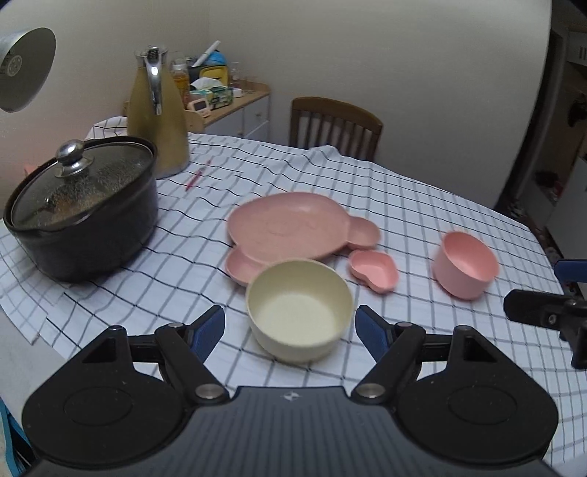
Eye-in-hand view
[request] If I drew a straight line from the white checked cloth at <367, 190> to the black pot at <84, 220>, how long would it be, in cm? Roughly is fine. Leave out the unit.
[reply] 53
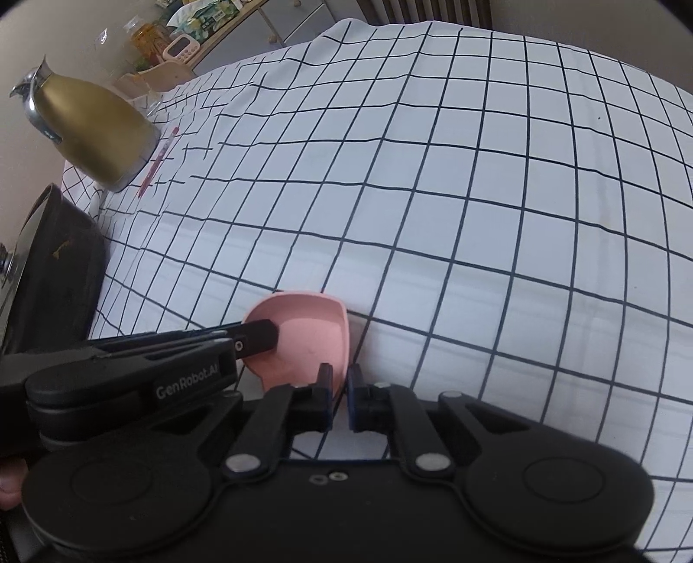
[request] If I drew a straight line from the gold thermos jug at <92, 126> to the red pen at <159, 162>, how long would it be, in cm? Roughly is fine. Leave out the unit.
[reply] 14
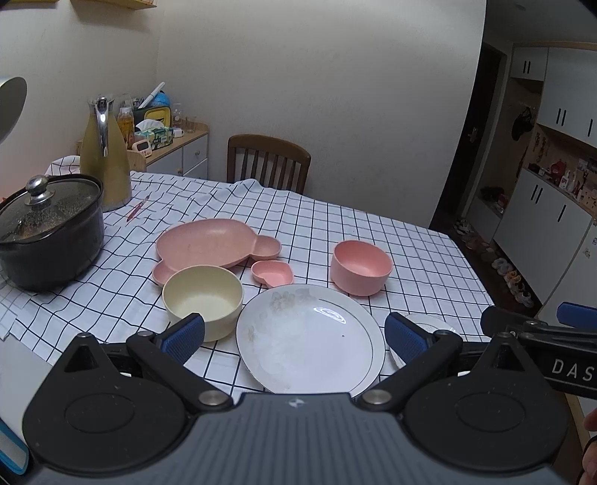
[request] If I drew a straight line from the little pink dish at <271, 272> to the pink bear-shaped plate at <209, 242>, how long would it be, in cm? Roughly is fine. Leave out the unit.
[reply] 15
